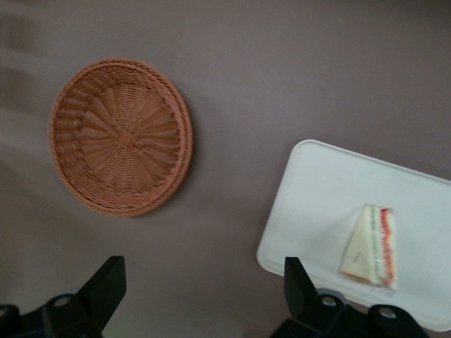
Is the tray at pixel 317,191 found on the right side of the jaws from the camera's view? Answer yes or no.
yes
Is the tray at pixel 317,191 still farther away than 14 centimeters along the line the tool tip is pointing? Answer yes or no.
yes
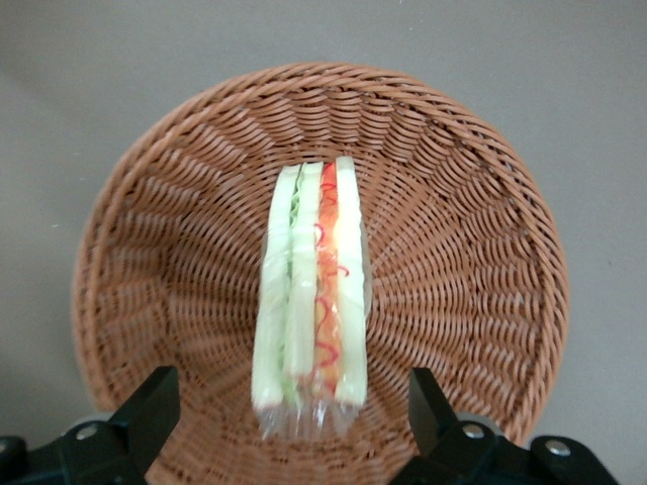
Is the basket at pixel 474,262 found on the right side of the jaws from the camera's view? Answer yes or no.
yes
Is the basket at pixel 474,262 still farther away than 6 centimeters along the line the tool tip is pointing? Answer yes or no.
yes
